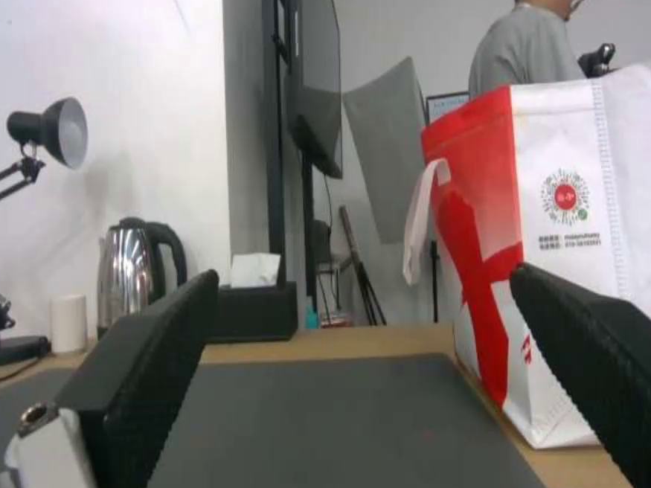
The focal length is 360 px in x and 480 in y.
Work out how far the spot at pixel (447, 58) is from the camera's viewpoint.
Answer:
Roughly 285.7 cm.
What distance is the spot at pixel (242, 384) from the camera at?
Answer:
Maybe 60.1 cm.
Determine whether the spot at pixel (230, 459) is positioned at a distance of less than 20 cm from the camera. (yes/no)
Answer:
No.
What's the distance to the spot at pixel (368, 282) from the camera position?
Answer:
Maybe 310.0 cm.
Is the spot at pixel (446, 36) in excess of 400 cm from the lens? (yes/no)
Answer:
No.
